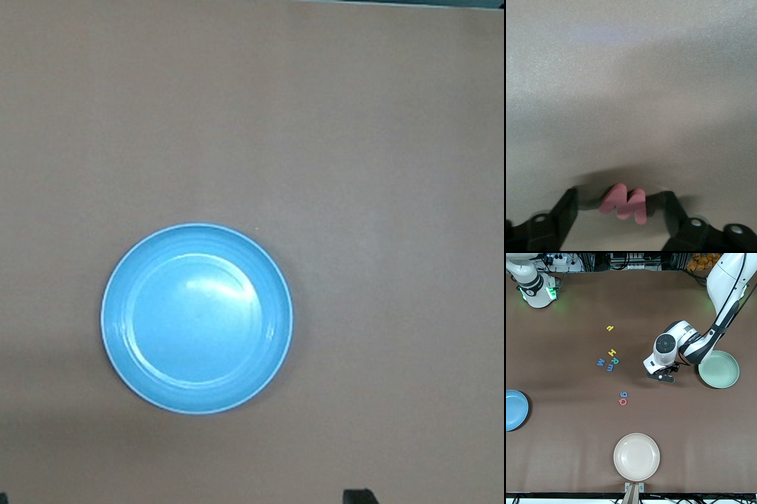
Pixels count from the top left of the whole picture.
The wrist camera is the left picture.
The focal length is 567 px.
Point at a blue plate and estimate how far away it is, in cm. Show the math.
Pixel: (199, 317)
Edges: (101, 319), (292, 319)
Size in the image = 292 - 101 = 191 px
True size ≈ 19.8 cm
Distance from the camera = focal length · true size / size in the image = 567 · 19.8 / 191 = 58.8 cm
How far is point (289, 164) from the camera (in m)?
0.609
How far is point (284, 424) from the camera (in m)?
0.606
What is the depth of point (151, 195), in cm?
60.7
